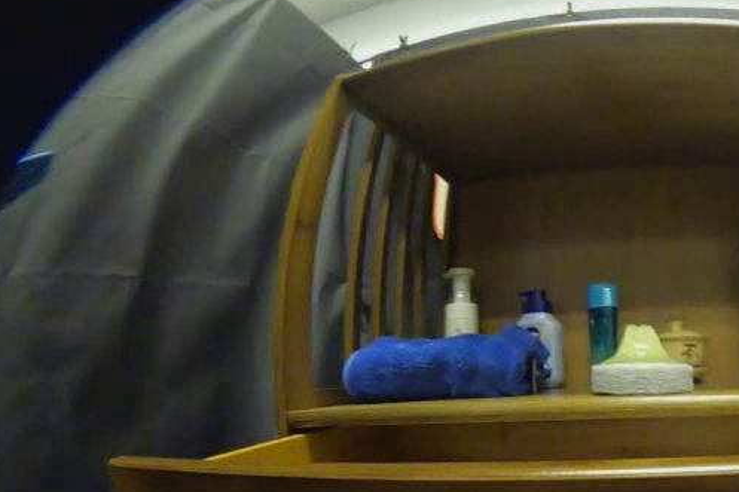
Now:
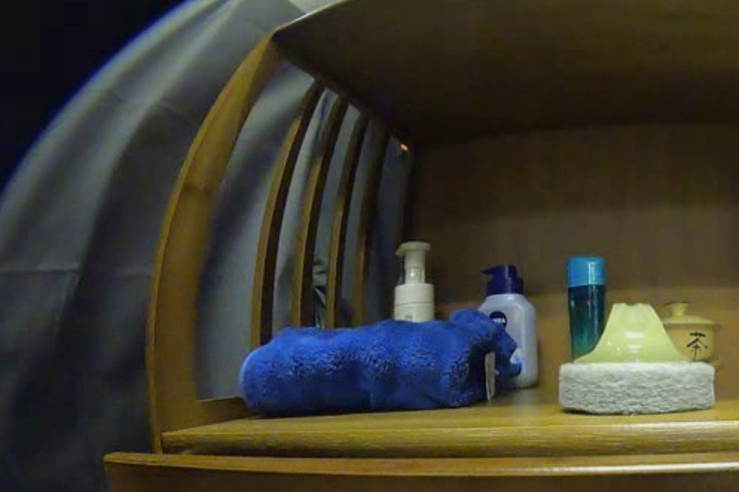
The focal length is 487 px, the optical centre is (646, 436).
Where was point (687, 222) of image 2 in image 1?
[684, 253]
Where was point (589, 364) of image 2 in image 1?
[611, 364]
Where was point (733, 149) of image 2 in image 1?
[722, 190]
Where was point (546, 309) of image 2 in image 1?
[570, 326]
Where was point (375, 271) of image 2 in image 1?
[428, 290]
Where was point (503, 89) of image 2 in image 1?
[532, 141]
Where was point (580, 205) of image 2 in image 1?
[596, 239]
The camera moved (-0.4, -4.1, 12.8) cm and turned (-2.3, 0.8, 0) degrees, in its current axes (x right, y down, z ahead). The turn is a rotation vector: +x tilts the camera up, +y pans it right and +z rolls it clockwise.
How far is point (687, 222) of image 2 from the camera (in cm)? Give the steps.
Match in image 1: (684, 253)
Lens distortion: too large to triangulate
Depth ≈ 53.5 cm
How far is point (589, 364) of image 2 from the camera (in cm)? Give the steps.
Match in image 1: (611, 364)
Lens distortion: too large to triangulate
Depth ≈ 23.3 cm
